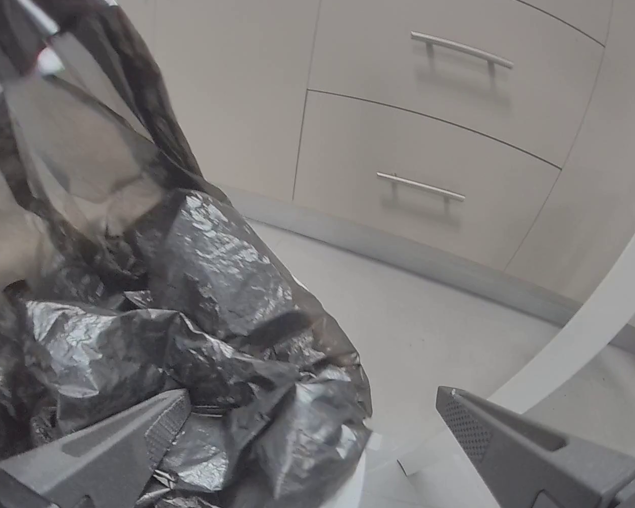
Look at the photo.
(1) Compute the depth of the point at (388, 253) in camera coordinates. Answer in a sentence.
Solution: In this image, the depth of the point at (388, 253) is roughly 23.7 in.
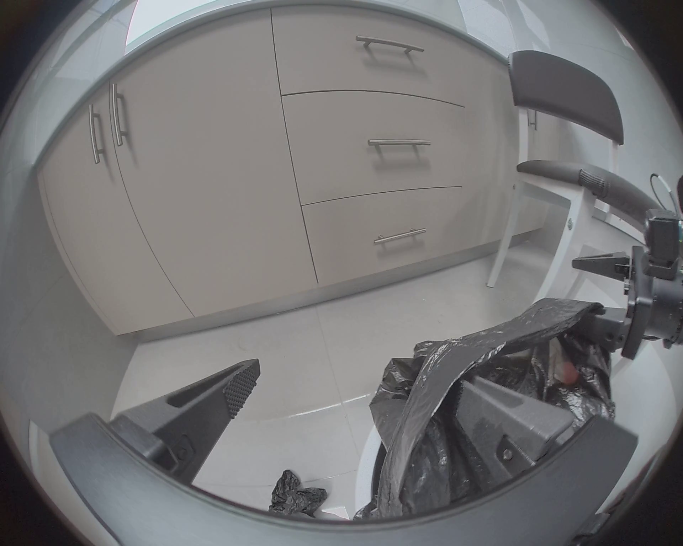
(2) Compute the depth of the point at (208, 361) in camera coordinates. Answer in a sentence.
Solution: In this image, the depth of the point at (208, 361) is roughly 17.3 in.
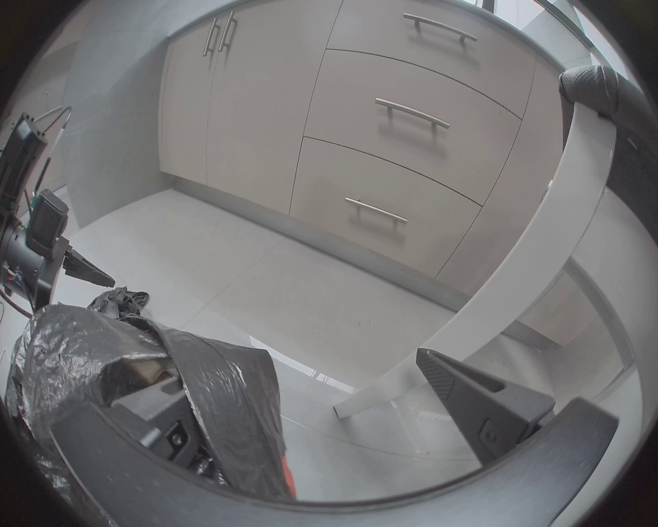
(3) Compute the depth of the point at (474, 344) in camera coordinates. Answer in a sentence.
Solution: In this image, the depth of the point at (474, 344) is roughly 3.2 in.
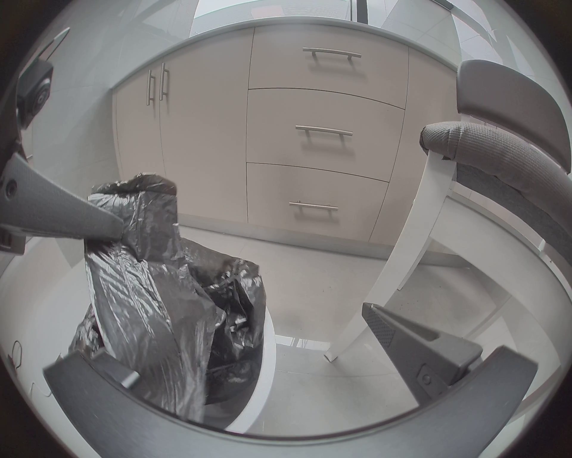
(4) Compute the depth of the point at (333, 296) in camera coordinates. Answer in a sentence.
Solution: In this image, the depth of the point at (333, 296) is roughly 17.8 in.
